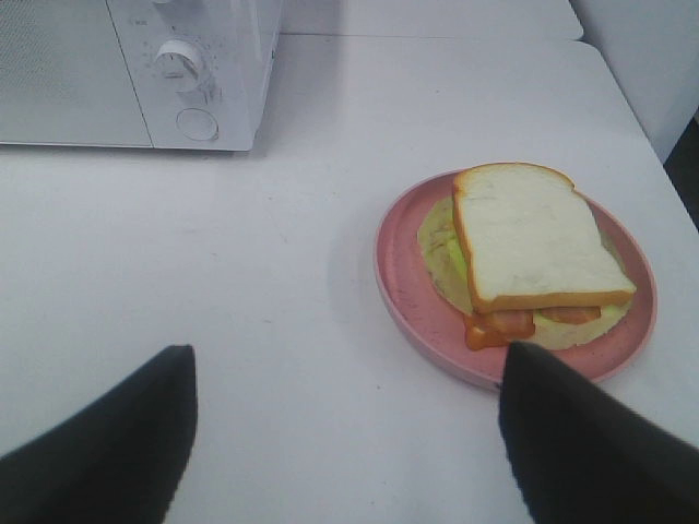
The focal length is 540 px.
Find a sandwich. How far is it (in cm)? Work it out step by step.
Location: (518, 255)
Opposite edges: (469, 169), (569, 346)
Size in the image = √((569 − 469)² + (346 − 169)²) = 203 px
Real size ≈ 15.6 cm
Distance = focal length × real size ÷ size in the image = 540 × 15.6 ÷ 203 = 41.5 cm
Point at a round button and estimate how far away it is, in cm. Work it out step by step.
Location: (198, 124)
Opposite edges: (177, 124), (216, 124)
Size in the image = 216 − 177 = 39 px
Real size ≈ 3.6 cm
Distance = focal length × real size ÷ size in the image = 540 × 3.6 ÷ 39 = 49.8 cm
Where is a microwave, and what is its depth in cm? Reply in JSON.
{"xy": [113, 73], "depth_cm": 45.7}
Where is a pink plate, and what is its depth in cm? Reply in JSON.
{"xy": [430, 322], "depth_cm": 40.8}
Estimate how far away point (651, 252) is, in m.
0.467
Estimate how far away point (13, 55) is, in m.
0.446
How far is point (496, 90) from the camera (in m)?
0.619
